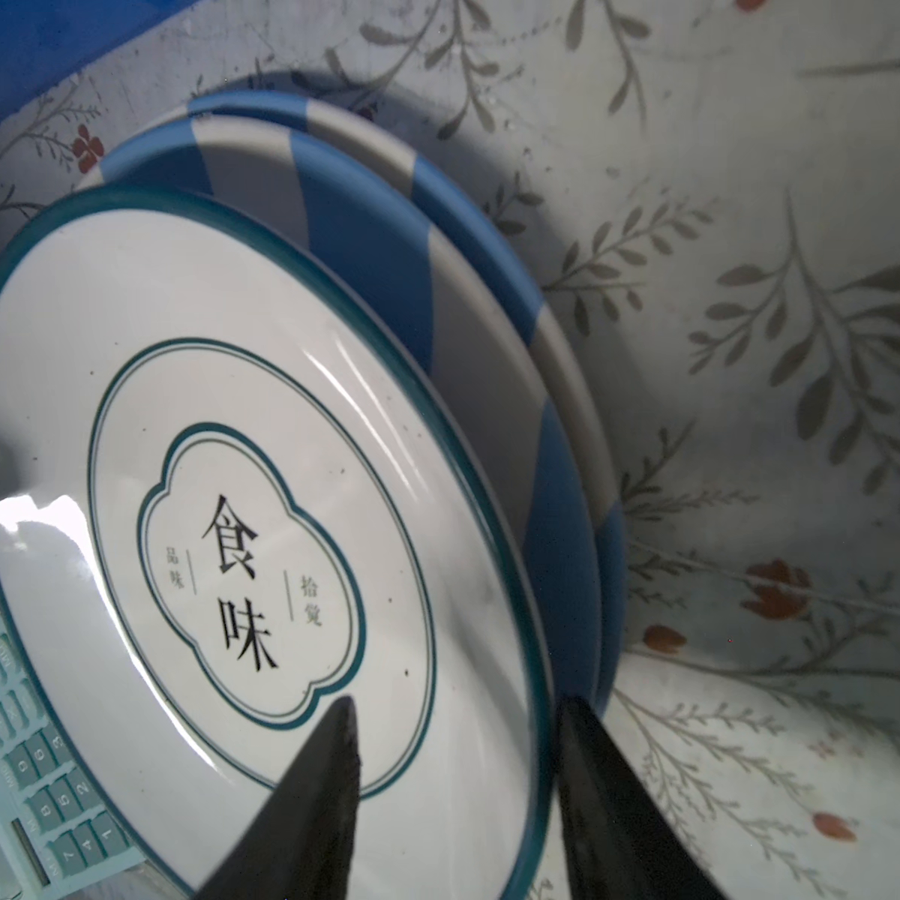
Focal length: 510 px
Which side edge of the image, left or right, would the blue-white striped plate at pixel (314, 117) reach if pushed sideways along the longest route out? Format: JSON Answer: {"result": "right"}
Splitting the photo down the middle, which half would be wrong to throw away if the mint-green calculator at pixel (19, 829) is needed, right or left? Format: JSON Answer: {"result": "left"}
